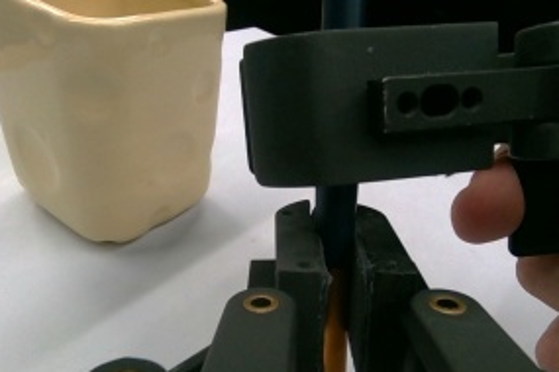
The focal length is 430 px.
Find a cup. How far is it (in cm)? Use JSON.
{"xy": [102, 65], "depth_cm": 15.3}
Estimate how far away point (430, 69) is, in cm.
7.7
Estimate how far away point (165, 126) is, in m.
0.191
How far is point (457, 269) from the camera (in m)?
0.257
